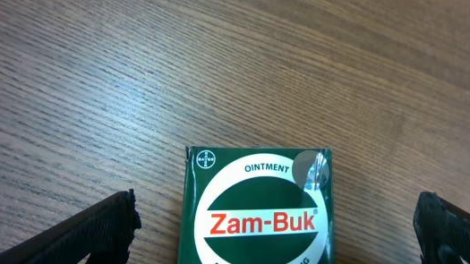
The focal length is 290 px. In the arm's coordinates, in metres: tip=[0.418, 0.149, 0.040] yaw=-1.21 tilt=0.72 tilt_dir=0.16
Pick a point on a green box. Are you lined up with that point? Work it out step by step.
Green box: pixel (257, 217)
Where the gripper would land, going straight down: (264, 200)
Error right in the image ≈ -0.002 m
Error up in the image ≈ -0.007 m
Image right, in the arm's axes = (cos(yaw), sin(yaw)) = (cos(-1.21), sin(-1.21)) = (0.353, -0.936)
Image up, in the arm's axes = (-sin(yaw), cos(yaw)) = (0.936, 0.353)
Move = error right * image right + error up * image up = -0.002 * (0.353, -0.936) + (-0.007) * (0.936, 0.353) = (-0.007, -0.001) m
Goal = tip + move = (0.418, 0.149) + (-0.007, -0.001) = (0.411, 0.148) m
Distance to move = sqrt((-0.007)^2 + (-0.001)^2) = 0.007 m
Lined up (within 0.02 m)? 0.007 < 0.02, so yes
